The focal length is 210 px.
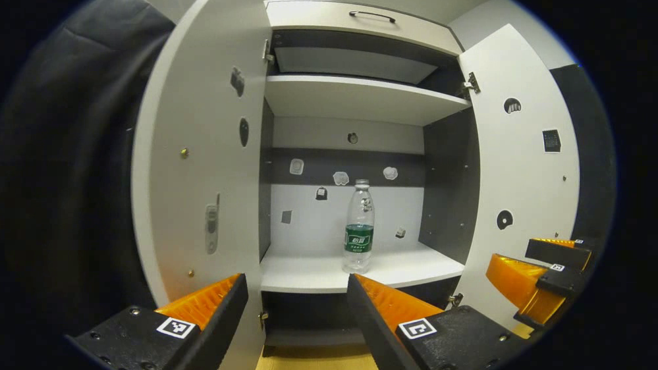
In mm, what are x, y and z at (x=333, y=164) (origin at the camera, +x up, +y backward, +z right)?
(67, -620, 14)

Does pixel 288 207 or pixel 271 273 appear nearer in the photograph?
pixel 271 273

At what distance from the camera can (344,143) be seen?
24.59 inches

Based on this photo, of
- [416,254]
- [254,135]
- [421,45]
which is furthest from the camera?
[416,254]

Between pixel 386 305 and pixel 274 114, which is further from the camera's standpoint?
pixel 274 114

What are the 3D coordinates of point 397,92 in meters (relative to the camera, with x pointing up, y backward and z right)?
(0.228, -0.407, 0.158)

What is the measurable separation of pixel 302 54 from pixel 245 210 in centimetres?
50.8

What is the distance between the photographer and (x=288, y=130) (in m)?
0.601

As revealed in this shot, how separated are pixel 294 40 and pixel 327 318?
2.688 ft

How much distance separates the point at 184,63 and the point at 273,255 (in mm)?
526

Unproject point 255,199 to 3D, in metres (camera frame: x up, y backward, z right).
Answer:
(-0.025, -0.309, -0.113)

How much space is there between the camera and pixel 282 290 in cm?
33.5

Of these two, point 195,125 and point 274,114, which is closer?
point 195,125

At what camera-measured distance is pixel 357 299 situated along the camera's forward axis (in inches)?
4.73

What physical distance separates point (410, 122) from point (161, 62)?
67.1 cm

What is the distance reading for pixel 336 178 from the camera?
62.2cm

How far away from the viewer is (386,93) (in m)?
0.416

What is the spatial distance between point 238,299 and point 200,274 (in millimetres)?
38

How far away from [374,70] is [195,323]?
73.9 centimetres

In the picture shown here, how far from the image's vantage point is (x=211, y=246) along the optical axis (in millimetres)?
150

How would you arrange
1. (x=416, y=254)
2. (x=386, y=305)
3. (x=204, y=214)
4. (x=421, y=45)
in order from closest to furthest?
(x=386, y=305) < (x=204, y=214) < (x=421, y=45) < (x=416, y=254)

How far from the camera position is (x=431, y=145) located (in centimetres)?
61.2

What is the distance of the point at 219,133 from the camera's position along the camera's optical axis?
0.164 metres
